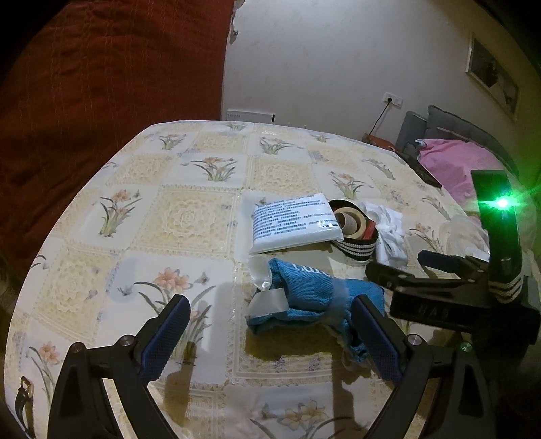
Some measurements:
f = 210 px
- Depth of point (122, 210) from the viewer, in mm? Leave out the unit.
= 199
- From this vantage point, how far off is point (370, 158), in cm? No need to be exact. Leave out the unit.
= 41
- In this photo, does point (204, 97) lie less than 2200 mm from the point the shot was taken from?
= Yep
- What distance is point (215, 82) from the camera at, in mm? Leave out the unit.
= 1147
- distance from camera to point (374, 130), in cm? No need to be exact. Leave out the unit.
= 149
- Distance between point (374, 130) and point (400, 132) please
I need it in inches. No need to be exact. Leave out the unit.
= 10
